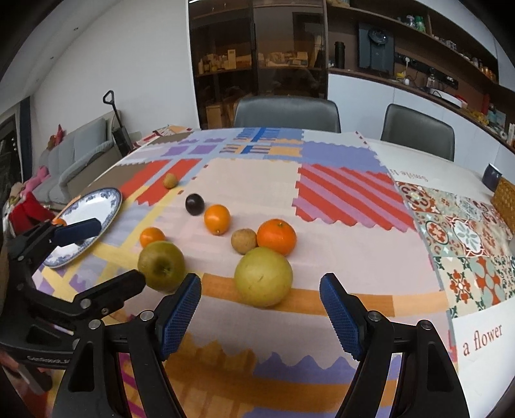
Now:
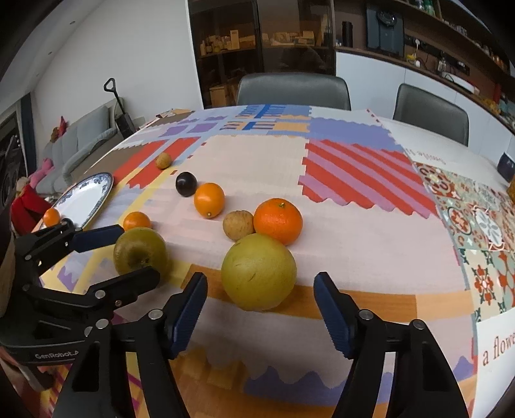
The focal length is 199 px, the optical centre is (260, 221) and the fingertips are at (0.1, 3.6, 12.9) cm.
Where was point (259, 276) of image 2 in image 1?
[265, 278]
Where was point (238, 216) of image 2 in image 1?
[244, 233]
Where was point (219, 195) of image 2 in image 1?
[226, 215]
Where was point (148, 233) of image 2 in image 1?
[170, 246]
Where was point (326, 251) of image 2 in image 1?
[316, 262]
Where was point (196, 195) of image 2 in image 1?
[206, 215]
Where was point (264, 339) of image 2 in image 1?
[267, 330]
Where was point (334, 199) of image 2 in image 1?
[323, 219]
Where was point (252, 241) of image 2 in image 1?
[259, 252]
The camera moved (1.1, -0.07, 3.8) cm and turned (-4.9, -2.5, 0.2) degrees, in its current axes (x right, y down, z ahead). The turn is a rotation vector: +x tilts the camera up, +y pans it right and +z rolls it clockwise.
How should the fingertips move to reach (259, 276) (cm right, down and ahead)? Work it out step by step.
In image 1: (265, 278)
Lens distortion: small
Without the rotation = (265, 278) rotated by (4.9, 2.5, -0.2) degrees = (274, 260)
Shift in y = 260 - 276 = -16 px
Pixels from centre = 260 - 221 = 39 px
Depth = (focal length * move down - pixels from centre * move ahead) / shift = (199 * (-0.07) - 39 * 3.8) / (-16) = (-13.93 - 148.2) / (-16) = -162.13 / (-16) = 10.1 cm
Right of the camera = (x - centre x) * depth / focal length = (259 - 260) * 10.1 / 199 = -0.1 cm
Down from the camera = (y - centre y) * depth / focal length = (276 - 221) * 10.1 / 199 = 2.8 cm
Offset = (right, down, depth) - fingertips = (-0.1, 2.8, 10.1) - (0.1, 3.6, 12.9) = (-0.2, -0.8, -2.8) cm
Between the fingers? maybe
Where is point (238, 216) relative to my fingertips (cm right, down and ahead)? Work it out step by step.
In image 1: (244, 233)
Lens distortion: small
Without the rotation = (244, 233) rotated by (4.9, 2.5, -0.2) degrees = (253, 216)
Shift in x = 253 - 238 = 15 px
Pixels from centre = 253 - 260 = -7 px
Depth = (focal length * move right - pixels from centre * move ahead) / shift = (199 * 1.1 - (-7) * 3.8) / 15 = (218.9 - (-26.6)) / 15 = 245.5 / 15 = 16.4 cm
Right of the camera = (x - centre x) * depth / focal length = (238 - 260) * 16.4 / 199 = -1.8 cm
Down from the camera = (y - centre y) * depth / focal length = (216 - 221) * 16.4 / 199 = -0.4 cm
Offset = (right, down, depth) - fingertips = (-1.8, -0.4, 16.4) - (0.1, 3.6, 12.9) = (-1.9, -4.0, 3.5) cm
Between the fingers? no
